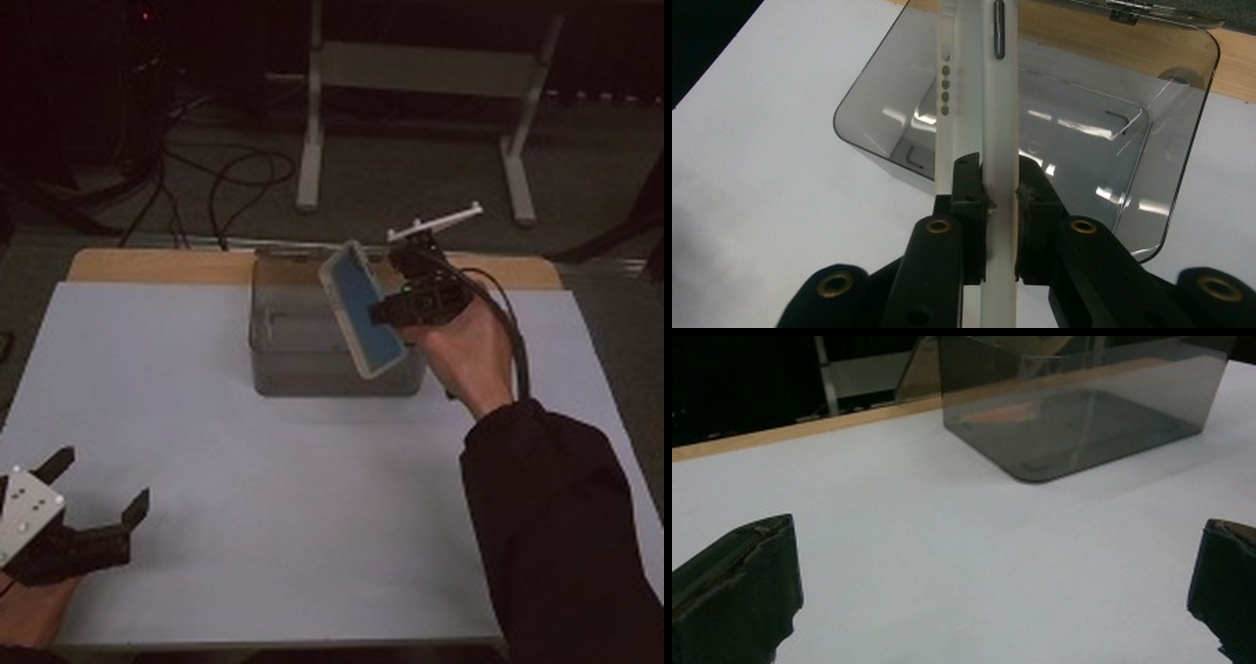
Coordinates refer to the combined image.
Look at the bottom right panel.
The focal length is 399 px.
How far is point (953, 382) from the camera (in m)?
0.38
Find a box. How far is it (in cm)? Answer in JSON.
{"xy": [1083, 399], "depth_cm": 29.5}
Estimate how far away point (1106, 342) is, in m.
0.47
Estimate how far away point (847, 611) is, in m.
0.22
